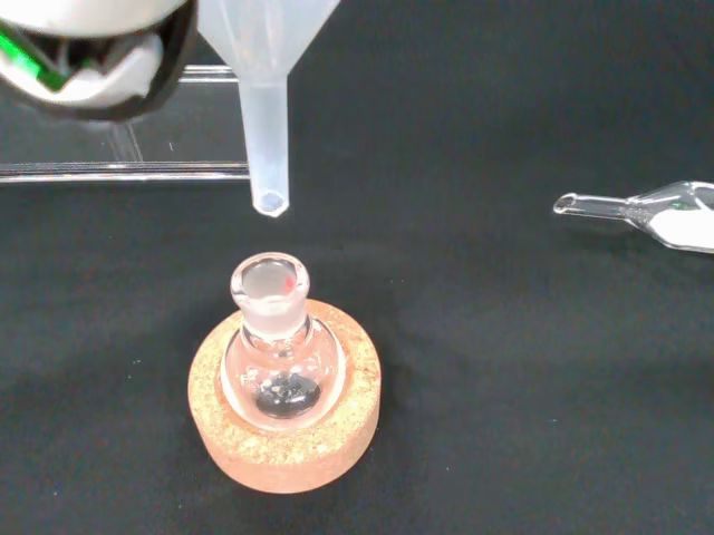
### To grasp the small round-bottom flask near (283, 361), what opening width is needed, in cm?
4.3

### Along the viewing direction, how far away is the black cloth, in cm?
32.5

